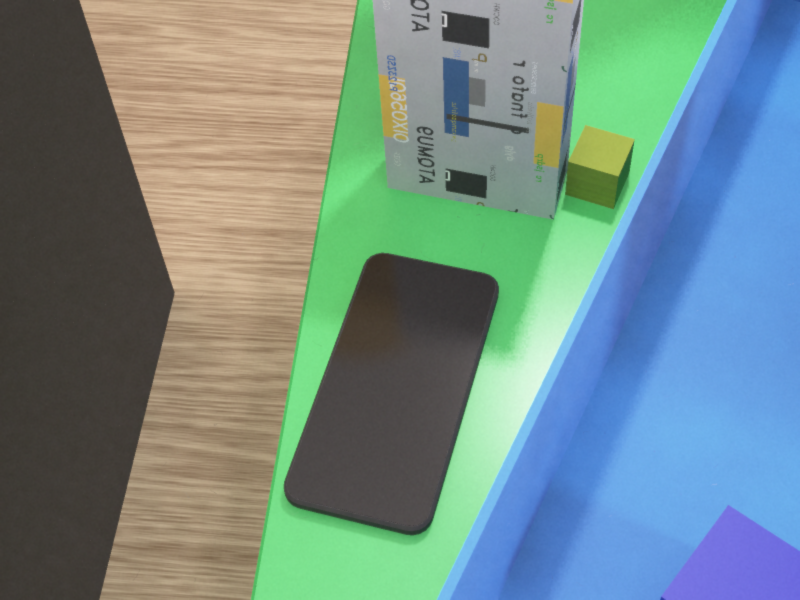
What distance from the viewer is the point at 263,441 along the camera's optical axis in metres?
1.624

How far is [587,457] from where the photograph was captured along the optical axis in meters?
0.653

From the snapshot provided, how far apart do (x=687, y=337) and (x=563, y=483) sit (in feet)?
0.361

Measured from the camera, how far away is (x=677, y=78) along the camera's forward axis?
799 millimetres

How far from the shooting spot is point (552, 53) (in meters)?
0.636

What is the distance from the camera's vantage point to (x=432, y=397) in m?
0.670

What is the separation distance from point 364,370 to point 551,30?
7.77 inches

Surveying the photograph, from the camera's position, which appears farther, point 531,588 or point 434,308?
point 434,308

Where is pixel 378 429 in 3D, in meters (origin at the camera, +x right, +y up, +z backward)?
(-0.011, -0.066, -0.661)

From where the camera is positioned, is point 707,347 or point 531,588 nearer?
point 531,588

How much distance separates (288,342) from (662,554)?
1119 mm

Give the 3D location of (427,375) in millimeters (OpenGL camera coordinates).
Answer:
(14, -39, -678)

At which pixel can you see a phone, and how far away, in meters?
[393, 394], 0.672 meters

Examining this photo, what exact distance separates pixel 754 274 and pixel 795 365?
0.060m

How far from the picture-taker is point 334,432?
2.169 feet

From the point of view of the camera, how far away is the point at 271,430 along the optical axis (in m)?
1.633

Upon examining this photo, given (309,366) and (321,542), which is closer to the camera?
(321,542)

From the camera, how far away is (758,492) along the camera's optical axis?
2.093 feet
